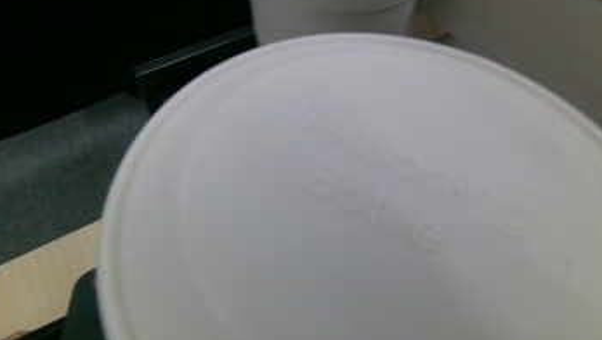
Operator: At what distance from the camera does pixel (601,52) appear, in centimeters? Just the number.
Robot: 138
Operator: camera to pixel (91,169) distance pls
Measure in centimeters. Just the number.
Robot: 133
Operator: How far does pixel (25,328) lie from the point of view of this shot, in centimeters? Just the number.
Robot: 45
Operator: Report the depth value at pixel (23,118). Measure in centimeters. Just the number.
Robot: 128
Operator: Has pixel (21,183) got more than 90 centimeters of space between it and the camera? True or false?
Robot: True.
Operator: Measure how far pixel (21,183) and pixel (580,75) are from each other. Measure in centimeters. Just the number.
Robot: 208
